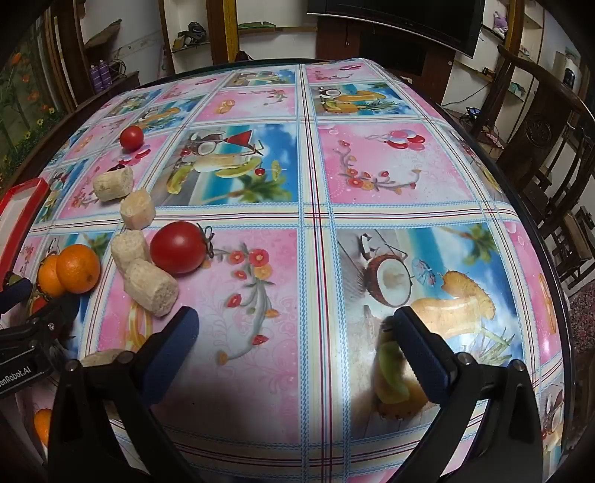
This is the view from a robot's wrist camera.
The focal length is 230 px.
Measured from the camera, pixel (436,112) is 0.231 m away.
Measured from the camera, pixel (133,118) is 0.281 m away.
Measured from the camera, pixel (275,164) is 0.181 m away.
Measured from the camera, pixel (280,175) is 0.172 m away.
